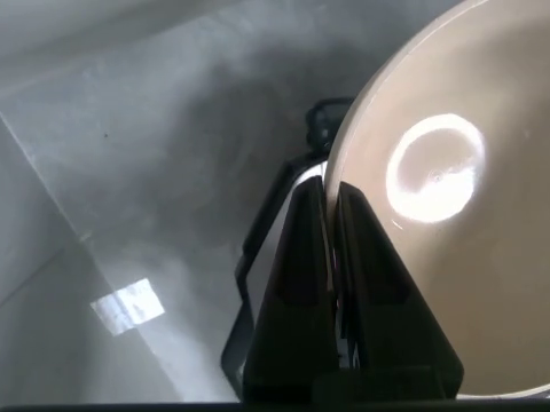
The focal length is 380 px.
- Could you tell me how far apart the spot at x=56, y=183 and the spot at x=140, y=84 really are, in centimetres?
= 20.3
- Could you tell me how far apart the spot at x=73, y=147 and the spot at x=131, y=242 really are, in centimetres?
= 17.1
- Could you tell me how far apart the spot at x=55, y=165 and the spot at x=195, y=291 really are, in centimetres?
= 30.2
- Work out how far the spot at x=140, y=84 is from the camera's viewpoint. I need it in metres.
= 0.565
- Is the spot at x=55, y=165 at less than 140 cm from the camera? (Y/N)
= Y
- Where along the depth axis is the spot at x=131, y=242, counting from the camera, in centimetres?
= 64.3
